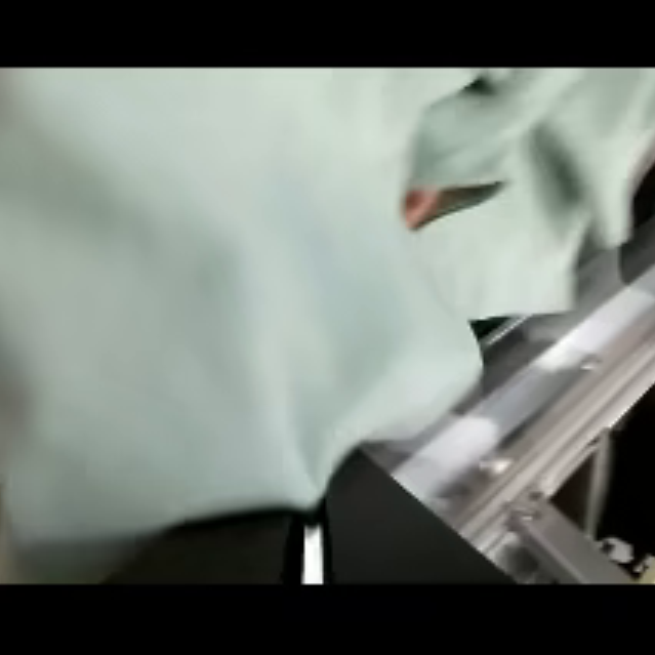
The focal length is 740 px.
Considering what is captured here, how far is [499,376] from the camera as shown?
16.81 inches

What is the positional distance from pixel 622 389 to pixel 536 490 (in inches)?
5.23

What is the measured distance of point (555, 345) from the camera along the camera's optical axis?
1.527 feet

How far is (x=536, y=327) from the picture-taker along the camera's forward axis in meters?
0.44

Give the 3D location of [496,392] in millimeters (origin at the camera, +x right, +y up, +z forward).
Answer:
(98, -37, 430)

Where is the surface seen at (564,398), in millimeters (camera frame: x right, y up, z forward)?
(166, -50, 521)

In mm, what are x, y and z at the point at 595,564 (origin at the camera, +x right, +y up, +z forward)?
(159, -141, 442)

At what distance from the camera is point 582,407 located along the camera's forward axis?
1.780ft

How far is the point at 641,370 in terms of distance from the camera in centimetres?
58.9

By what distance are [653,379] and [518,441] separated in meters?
0.16

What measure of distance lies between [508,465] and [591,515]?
0.435ft

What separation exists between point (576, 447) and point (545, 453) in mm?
28

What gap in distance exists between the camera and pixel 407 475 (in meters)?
0.39

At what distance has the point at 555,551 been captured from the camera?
1.471 feet

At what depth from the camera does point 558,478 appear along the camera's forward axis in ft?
1.68

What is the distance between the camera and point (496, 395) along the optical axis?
431mm
